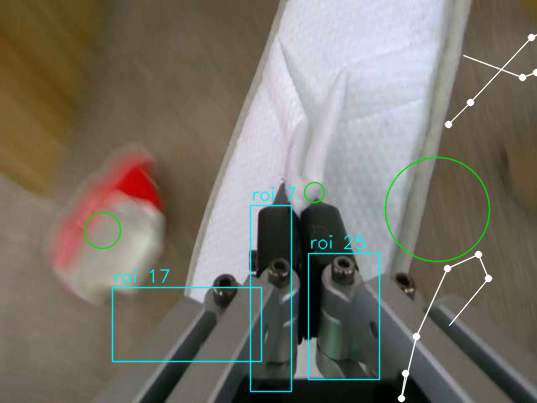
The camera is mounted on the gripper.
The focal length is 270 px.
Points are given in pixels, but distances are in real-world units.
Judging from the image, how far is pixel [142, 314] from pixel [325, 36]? 0.291 m
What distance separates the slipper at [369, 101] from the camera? 0.165 m
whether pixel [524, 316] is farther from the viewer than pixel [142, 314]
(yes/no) No
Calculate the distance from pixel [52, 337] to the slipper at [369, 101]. 0.401 m
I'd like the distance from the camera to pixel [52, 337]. 0.330 m
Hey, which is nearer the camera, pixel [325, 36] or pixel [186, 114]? Pixel [325, 36]
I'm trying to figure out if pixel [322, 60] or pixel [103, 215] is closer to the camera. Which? Pixel [322, 60]
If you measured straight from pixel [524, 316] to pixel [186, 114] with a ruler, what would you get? 0.429 m
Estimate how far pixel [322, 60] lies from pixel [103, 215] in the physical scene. 0.242 m
